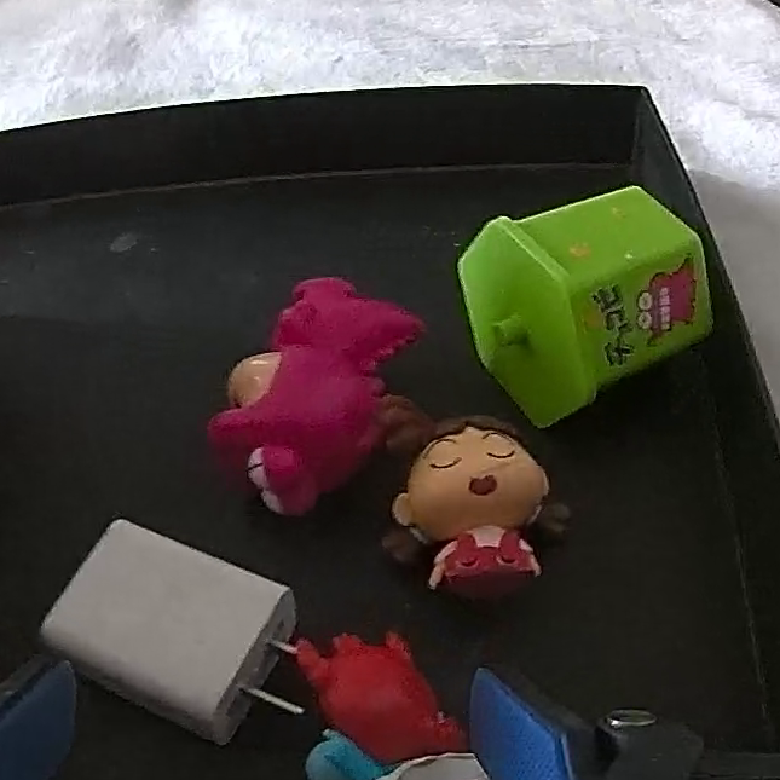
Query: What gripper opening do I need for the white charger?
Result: 4.8cm
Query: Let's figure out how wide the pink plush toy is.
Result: 3.5cm
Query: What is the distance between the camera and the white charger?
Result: 18.6cm
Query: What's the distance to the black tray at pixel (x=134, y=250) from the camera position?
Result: 29.9cm
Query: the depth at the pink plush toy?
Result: 20.4cm
